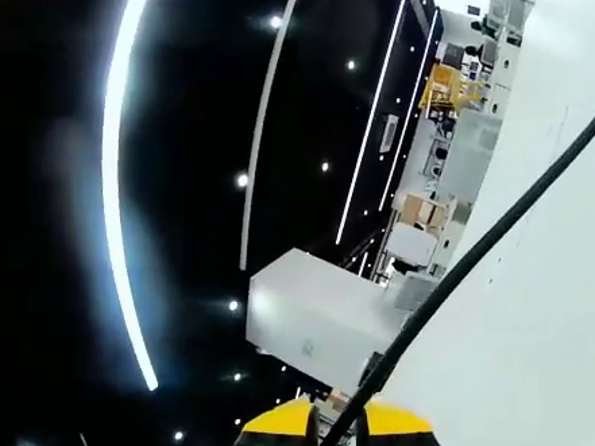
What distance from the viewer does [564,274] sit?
0.467ft

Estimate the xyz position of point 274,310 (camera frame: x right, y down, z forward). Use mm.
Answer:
(-278, 1004, 3176)

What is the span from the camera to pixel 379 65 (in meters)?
4.458

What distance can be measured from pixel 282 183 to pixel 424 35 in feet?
14.166

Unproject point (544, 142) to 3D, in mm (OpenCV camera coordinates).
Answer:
(326, -129, 269)

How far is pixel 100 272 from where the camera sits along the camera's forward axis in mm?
1985

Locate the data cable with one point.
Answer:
(543, 186)

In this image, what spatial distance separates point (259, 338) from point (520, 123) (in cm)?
356.6

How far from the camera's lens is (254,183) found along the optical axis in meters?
3.030

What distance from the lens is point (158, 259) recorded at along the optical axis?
2516 mm

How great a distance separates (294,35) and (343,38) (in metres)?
1.069

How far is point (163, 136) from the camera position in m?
2.162

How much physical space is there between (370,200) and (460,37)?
13.910 ft

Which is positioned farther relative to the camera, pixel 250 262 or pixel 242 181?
pixel 250 262

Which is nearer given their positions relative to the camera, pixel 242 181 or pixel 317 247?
pixel 242 181

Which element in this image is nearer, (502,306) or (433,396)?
(502,306)

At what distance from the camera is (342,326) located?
108.10 inches

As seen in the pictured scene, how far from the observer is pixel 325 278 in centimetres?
345.7

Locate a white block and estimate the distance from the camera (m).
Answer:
(310, 314), 2.922 m
